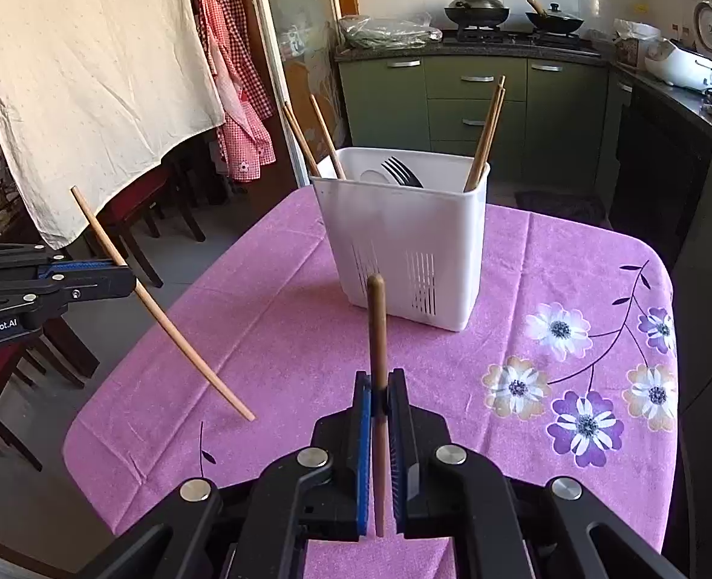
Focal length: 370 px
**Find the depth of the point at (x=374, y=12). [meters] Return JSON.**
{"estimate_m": 1.72}

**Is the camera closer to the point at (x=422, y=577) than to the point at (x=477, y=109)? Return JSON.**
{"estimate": true}

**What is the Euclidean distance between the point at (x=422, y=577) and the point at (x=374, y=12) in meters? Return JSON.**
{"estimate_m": 2.36}

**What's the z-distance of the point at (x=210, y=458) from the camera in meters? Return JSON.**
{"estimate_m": 0.30}

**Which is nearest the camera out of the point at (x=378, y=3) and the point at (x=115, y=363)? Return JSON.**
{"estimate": "point at (x=115, y=363)"}

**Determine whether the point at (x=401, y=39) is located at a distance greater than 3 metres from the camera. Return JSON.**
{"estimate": false}

